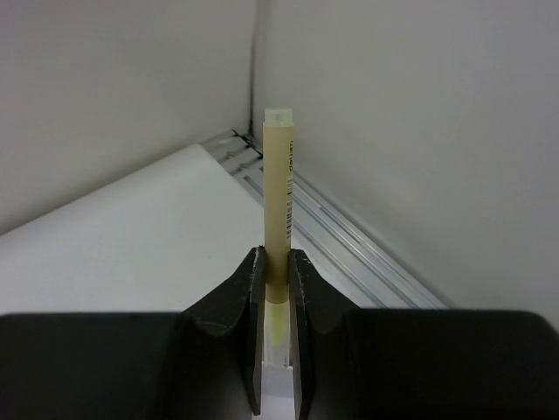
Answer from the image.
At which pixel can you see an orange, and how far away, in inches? not in frame
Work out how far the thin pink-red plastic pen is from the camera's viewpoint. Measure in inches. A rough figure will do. not in view
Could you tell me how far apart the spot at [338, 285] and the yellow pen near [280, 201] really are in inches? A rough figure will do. 12 inches
